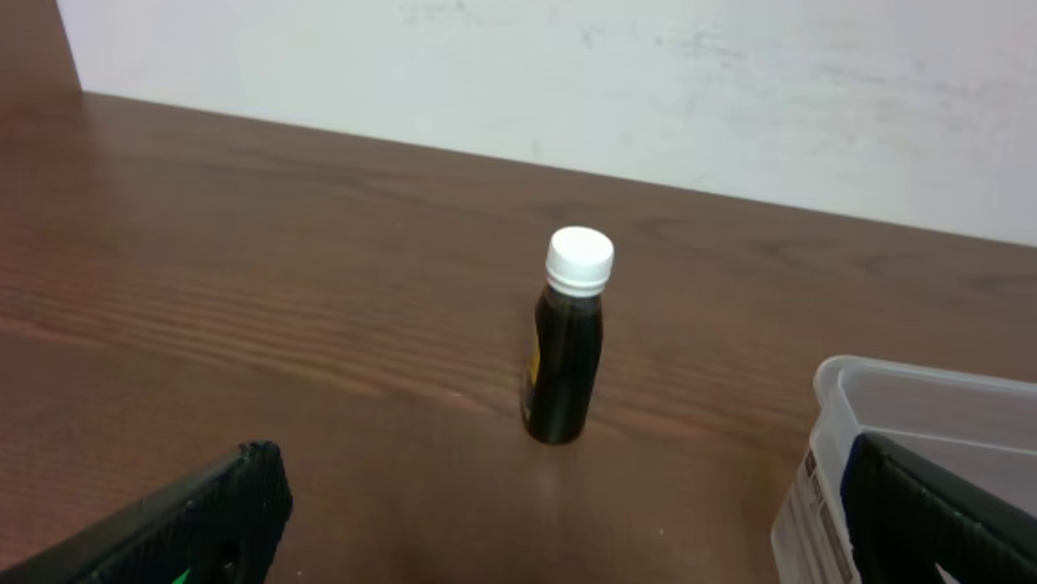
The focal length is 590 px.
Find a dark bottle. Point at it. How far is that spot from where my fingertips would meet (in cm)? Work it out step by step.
Where the fingertips would meet: pixel (546, 468), depth: about 9.5 cm
Dark bottle: pixel (569, 315), depth: about 27.0 cm
Ahead = object depth - fingertip depth = 27.0 - 9.5 = 17.5 cm
Right of the fingertips: about 0.9 cm
Down from the fingertips: about -0.8 cm
Distance = sqrt(ahead^2 + right^2 + down^2) = sqrt(17.5^2 + 0.9^2 + (-0.8)^2) = 17.5 cm
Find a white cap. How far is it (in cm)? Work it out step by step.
Position in the image: (580, 250)
Edge pixels: (572, 296), (586, 228)
Apparent size = sqrt((586 - 572)^2 + (296 - 228)^2) = 69 px
True size: about 3.2 cm
Depth = focal length * true size / apparent size = 590 * 3.2 / 69 = 27.4 cm
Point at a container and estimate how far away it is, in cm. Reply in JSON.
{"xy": [1027, 438], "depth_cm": 24.7}
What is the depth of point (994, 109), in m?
0.545
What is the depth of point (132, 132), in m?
0.565
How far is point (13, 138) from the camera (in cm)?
52.2
